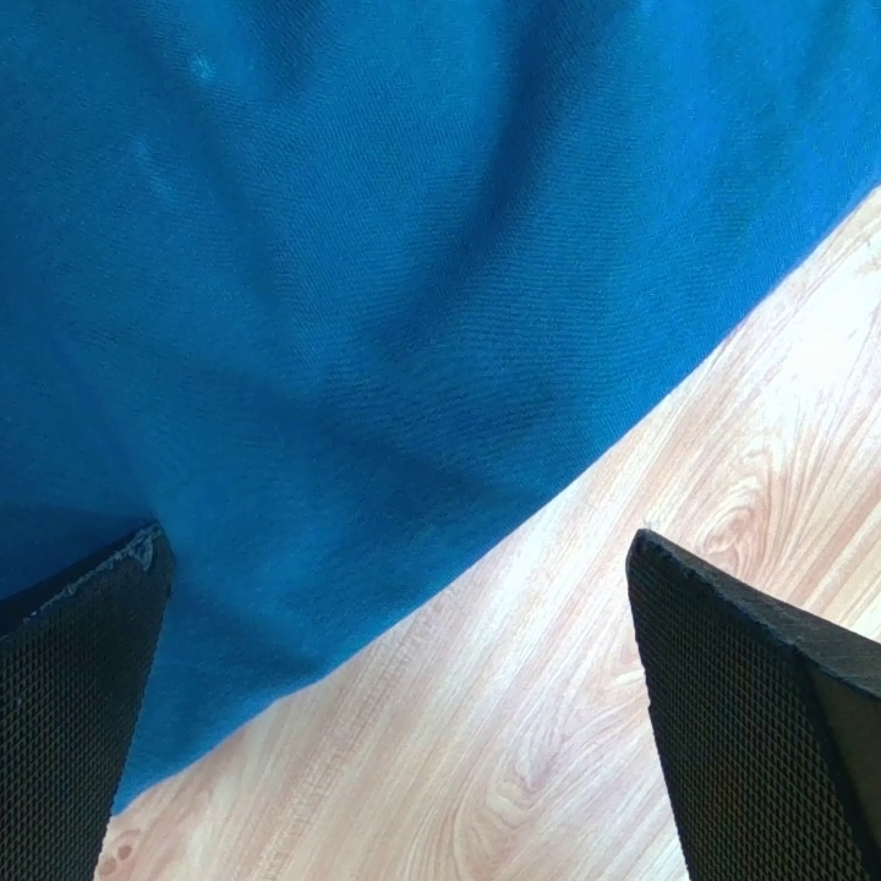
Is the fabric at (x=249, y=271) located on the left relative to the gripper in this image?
Yes.
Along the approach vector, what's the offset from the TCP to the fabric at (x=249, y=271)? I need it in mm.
29
